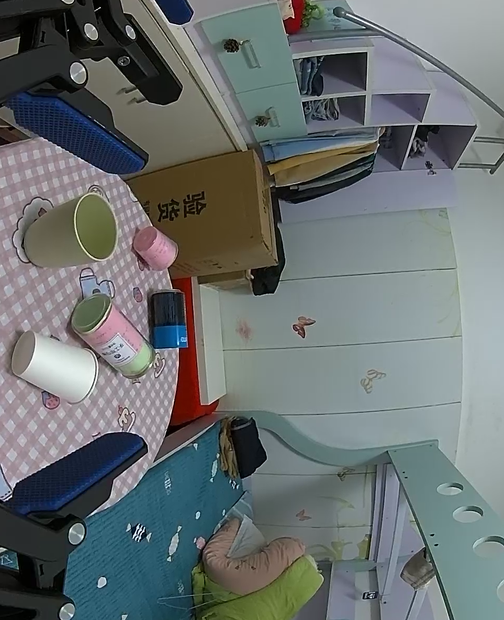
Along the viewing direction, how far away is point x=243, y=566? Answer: ~1.15 m.
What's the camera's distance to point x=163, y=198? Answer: ~1.30 m.
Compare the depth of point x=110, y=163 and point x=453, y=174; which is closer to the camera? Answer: Point x=110, y=163.
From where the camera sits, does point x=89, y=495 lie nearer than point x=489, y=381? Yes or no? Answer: Yes.
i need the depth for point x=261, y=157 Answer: ~1.41 m.
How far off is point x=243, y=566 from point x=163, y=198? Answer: ~1.71 m.
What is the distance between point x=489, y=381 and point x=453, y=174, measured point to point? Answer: ~1.29 m.
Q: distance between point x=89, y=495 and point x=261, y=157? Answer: ~1.55 m.
